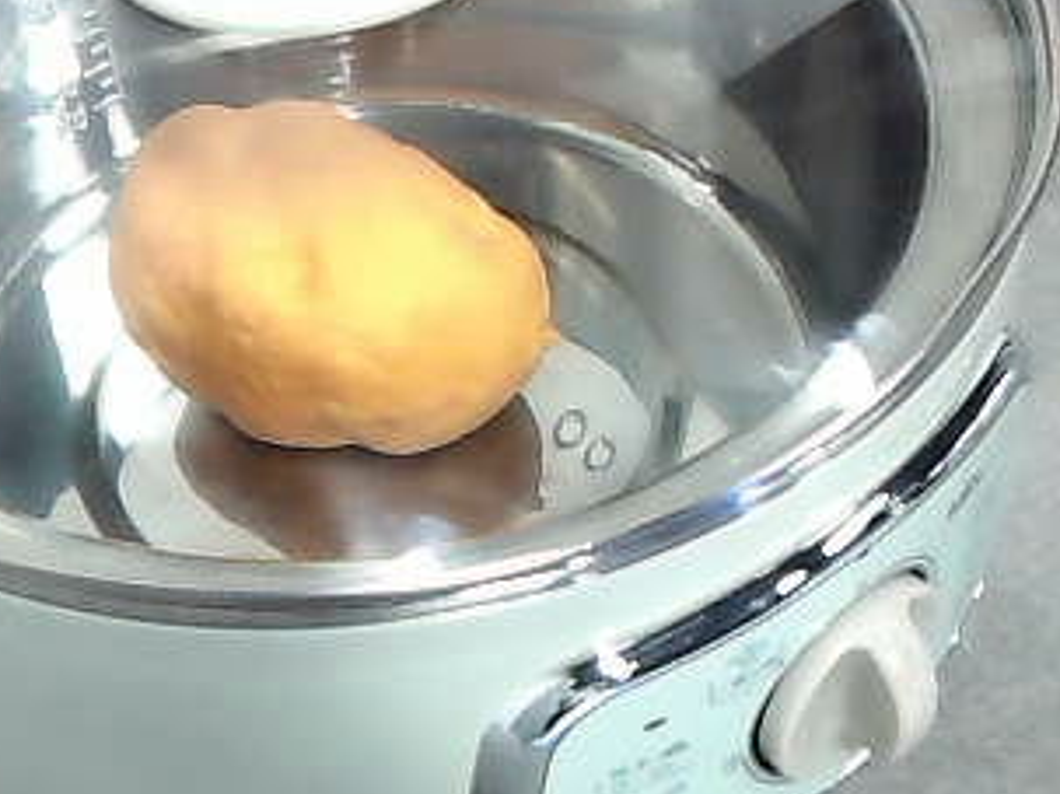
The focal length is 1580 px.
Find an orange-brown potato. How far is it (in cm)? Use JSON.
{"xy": [309, 274], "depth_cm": 30.7}
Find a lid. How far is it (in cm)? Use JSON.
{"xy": [753, 68], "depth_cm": 31.7}
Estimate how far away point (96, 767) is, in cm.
25.0
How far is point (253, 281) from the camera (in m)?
0.309
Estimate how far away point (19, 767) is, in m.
0.267
